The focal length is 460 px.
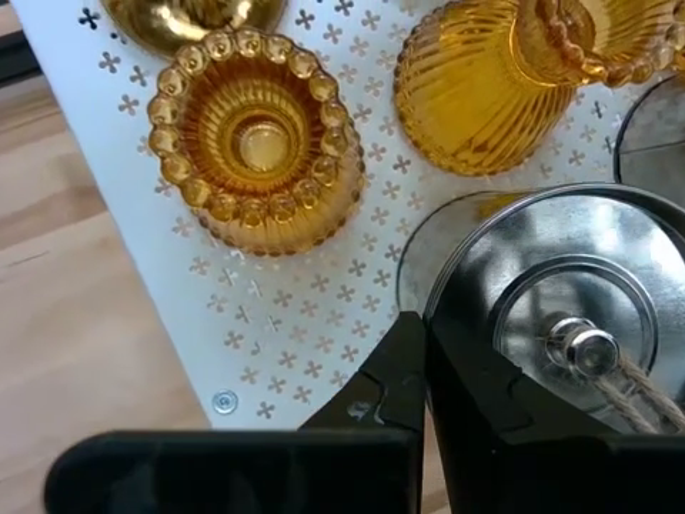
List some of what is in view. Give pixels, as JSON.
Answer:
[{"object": "amber cup", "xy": [259, 137]}]

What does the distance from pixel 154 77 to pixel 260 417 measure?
0.446 feet

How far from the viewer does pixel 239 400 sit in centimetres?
19.0

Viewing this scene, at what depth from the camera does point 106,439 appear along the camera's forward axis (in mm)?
37

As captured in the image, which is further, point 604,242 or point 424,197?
point 424,197

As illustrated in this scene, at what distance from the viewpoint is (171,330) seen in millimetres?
185

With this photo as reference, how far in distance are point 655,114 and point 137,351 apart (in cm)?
34.0

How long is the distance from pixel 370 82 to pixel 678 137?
11.7cm

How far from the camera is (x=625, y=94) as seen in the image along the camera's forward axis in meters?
0.186

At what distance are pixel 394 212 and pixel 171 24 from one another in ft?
0.334

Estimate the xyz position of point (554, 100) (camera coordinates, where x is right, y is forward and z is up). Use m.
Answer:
(0.067, 0.142, 0.050)

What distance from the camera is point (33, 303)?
33.0 cm

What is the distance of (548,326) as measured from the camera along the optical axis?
0.349 ft

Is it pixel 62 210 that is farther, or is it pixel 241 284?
pixel 62 210

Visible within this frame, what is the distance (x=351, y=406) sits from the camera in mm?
64

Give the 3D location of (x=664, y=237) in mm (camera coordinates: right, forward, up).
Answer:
(79, 107, 5)

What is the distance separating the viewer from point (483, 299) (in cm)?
10.4

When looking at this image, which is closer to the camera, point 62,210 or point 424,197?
point 424,197
